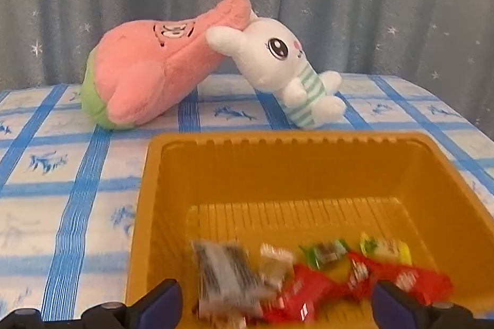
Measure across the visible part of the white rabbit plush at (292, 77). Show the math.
True span: about 15.7 cm
Endpoints: (242, 30), (337, 119)
Span in the image = sqrt((337 - 242)^2 + (119 - 30)^2) = 130 px
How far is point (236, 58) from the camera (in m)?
0.442
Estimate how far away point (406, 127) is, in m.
0.555
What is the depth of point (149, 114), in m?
0.438
